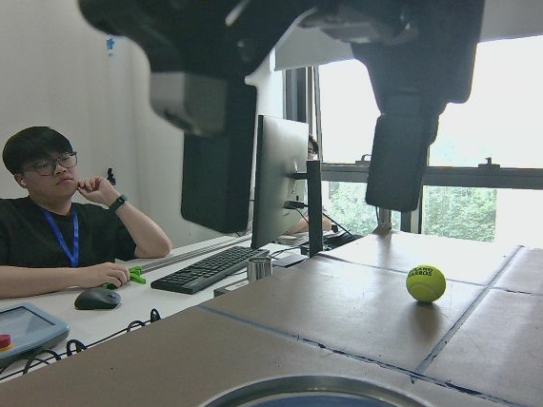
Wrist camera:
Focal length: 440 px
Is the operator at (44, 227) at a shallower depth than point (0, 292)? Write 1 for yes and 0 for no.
0

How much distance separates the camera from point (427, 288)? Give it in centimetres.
75.3

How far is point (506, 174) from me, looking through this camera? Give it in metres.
2.464

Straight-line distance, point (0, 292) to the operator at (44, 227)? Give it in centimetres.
25.0

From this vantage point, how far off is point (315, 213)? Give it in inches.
49.3

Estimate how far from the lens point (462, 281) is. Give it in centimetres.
89.5

